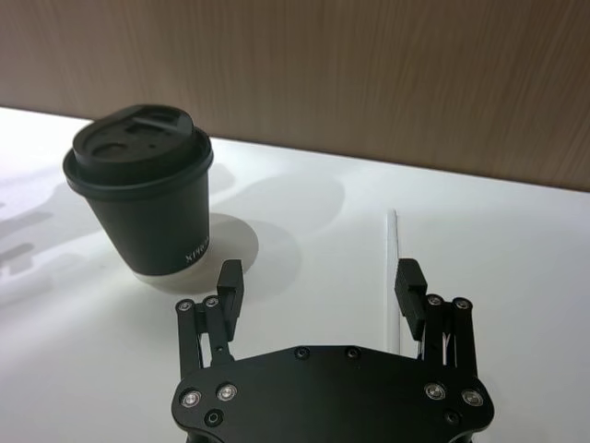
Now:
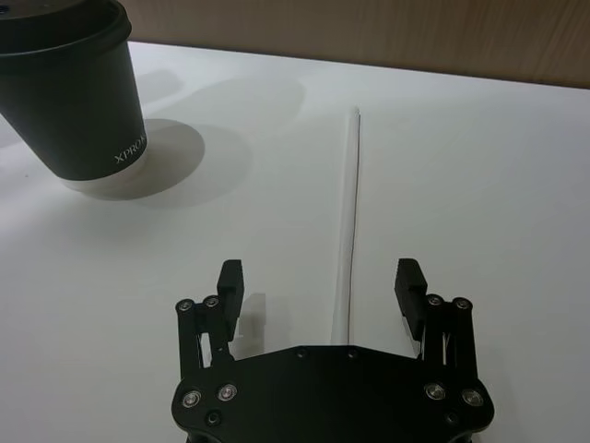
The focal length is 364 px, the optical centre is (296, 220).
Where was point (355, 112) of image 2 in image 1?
[392, 213]
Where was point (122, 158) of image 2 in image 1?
[191, 257]
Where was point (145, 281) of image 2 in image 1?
hidden
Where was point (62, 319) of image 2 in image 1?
[139, 414]
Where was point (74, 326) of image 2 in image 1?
[150, 421]
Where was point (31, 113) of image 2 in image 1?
[128, 227]
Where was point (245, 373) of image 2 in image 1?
on the gripper
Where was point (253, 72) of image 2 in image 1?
[297, 169]
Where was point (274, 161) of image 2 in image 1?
[321, 260]
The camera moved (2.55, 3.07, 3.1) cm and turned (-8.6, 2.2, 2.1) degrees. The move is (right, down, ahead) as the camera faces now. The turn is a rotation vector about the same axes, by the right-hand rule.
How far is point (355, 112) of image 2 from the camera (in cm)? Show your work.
Match in image 1: (392, 213)
Lens distortion: small
Without the rotation = (392, 213) rotated by (8.6, -2.2, -2.1) degrees = (377, 155)
Shift in y = 155 - 112 = 43 px
Pixels from centre = 155 - 220 = -65 px
Depth = (focal length * move down - pixels from centre * move ahead) / shift = (364 * 3.07 - (-65) * 3.1) / 43 = (1117.48 - (-201.5)) / 43 = 1318.98 / 43 = 30.7 cm
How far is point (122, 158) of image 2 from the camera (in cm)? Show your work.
Match in image 1: (191, 257)
Lens distortion: small
Without the rotation = (191, 257) rotated by (8.6, -2.2, -2.1) degrees = (177, 206)
Shift in x = 177 - 122 = 55 px
Pixels from centre = 177 - 296 = -119 px
Depth = (focal length * move right - pixels from centre * move ahead) / shift = (364 * 2.55 - (-119) * 3.1) / 55 = (928.2 - (-368.9)) / 55 = 1297.1 / 55 = 23.6 cm
